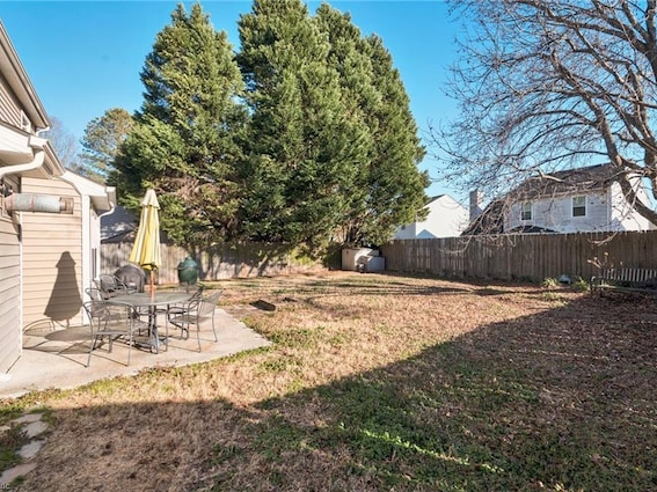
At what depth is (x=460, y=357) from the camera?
4784 mm

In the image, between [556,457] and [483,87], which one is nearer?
[556,457]

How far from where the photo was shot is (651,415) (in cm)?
312

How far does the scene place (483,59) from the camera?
792 cm

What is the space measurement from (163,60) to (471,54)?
41.4 ft

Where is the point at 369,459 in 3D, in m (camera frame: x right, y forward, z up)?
(0.30, 2.61, -1.57)

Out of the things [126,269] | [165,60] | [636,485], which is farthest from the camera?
[165,60]

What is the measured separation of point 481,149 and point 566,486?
290 inches

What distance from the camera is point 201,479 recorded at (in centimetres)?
241

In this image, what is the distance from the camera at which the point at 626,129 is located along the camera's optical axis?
7.98 meters

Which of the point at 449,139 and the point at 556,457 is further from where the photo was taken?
the point at 449,139

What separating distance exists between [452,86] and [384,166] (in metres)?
8.95

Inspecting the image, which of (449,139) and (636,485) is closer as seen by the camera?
(636,485)

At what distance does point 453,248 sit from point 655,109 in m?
8.21

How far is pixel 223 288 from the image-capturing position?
1219cm

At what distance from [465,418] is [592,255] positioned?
10292mm

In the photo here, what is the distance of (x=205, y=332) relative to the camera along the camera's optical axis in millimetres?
6070

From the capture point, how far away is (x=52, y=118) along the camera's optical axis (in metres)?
24.0

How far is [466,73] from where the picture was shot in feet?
26.5

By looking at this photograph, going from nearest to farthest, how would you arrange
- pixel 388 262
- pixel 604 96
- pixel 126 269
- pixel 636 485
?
pixel 636 485
pixel 604 96
pixel 126 269
pixel 388 262

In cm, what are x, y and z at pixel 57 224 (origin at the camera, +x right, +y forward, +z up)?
(-460, 624, 38)

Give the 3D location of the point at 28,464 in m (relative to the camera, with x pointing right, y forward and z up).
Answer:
(-2.10, 2.58, -1.53)

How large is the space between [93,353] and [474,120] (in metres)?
8.59
